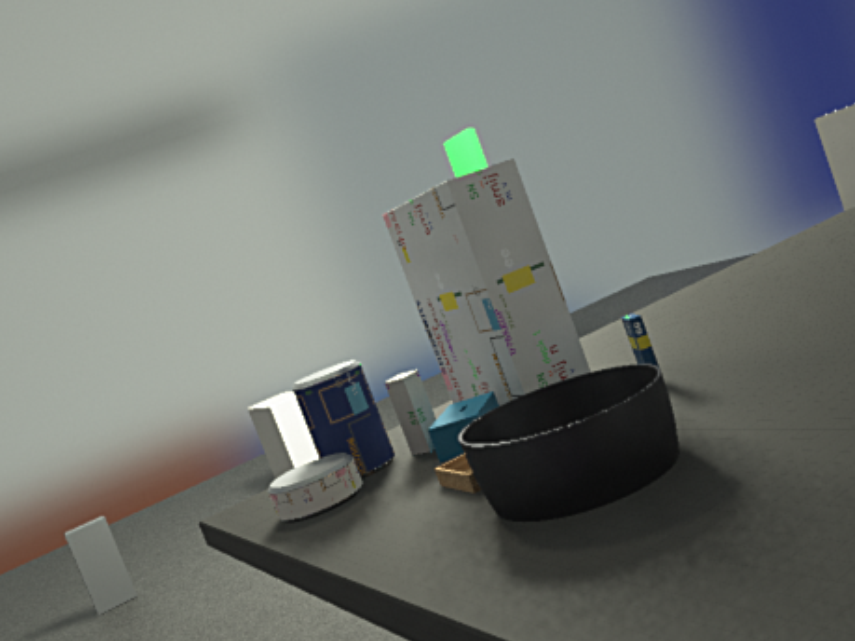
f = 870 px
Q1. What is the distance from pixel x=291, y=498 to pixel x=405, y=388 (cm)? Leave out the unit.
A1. 15.9

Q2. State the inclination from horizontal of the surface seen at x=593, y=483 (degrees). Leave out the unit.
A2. 81

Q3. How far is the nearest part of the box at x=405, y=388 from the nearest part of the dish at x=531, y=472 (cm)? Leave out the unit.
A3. 20.4

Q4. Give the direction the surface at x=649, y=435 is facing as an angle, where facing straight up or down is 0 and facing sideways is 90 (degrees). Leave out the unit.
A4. 85

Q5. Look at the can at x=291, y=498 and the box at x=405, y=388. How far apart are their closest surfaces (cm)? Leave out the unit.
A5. 6.7

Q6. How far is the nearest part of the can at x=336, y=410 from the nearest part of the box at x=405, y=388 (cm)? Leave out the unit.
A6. 1.9

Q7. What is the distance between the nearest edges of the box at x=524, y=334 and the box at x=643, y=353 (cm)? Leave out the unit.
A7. 6.2

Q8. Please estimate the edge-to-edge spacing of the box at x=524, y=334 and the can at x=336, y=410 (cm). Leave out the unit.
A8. 10.4

